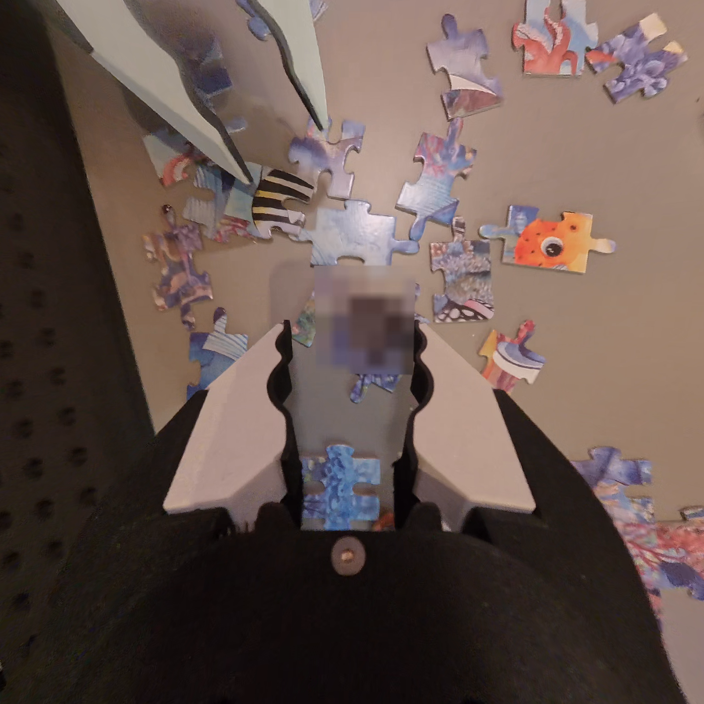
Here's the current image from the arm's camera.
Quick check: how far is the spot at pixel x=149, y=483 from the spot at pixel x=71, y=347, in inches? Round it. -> 6 inches.
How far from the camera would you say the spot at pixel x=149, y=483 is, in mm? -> 64 millimetres.
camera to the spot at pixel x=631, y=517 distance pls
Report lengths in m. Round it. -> 0.16 metres.
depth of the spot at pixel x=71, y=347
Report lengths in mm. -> 157 millimetres.
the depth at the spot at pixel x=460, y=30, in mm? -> 175 millimetres.
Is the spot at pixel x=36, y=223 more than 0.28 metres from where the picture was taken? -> No.
